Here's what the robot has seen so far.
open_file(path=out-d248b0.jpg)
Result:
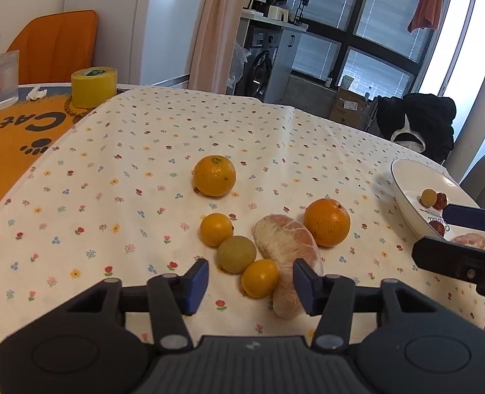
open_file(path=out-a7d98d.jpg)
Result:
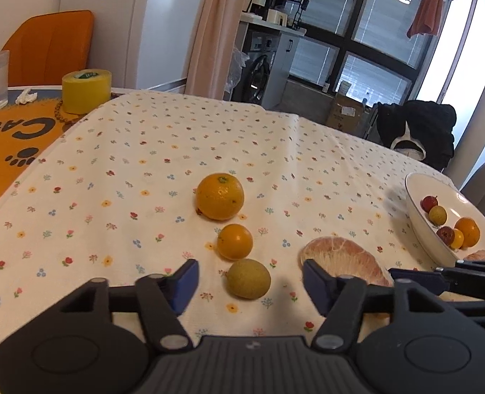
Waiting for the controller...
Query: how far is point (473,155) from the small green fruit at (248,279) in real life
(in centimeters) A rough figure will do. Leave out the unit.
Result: 140
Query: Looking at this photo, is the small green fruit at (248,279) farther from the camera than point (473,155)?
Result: Nope.
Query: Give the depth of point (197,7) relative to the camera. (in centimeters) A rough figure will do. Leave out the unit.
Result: 85
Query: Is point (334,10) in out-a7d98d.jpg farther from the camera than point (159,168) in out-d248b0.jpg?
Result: Yep.
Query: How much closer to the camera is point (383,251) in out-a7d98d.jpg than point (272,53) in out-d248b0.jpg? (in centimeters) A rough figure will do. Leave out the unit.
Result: 159
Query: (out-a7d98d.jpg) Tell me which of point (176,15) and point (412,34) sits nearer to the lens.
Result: point (176,15)
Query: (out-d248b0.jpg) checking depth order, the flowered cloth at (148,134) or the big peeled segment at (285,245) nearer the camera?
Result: big peeled segment
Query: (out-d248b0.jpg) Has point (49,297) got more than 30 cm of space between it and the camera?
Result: Nope.
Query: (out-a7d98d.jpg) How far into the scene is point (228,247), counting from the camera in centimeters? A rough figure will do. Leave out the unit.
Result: 18
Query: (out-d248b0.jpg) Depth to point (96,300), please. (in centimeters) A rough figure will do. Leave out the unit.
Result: 8
